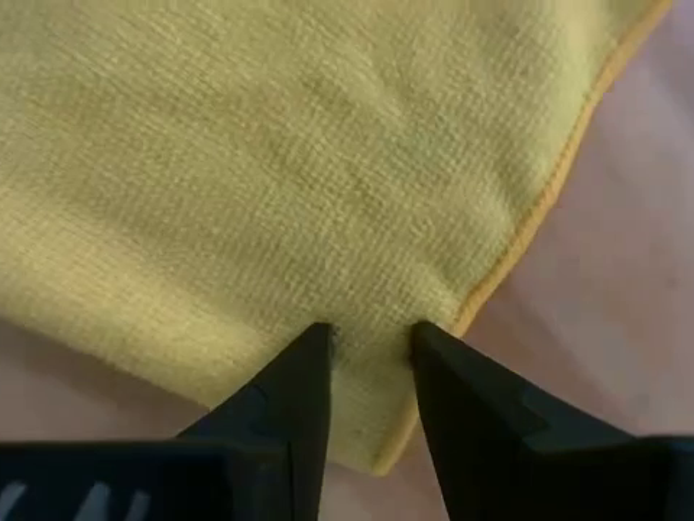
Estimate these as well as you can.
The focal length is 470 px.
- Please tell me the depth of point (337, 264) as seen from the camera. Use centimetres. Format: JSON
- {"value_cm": 10.6}
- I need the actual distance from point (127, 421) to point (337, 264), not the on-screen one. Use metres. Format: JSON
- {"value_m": 0.061}
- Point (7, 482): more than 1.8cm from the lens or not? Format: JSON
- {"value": true}
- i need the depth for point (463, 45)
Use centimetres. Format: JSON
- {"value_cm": 10.3}
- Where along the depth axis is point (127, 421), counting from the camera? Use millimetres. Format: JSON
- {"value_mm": 106}
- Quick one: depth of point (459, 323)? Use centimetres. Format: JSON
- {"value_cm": 11.1}
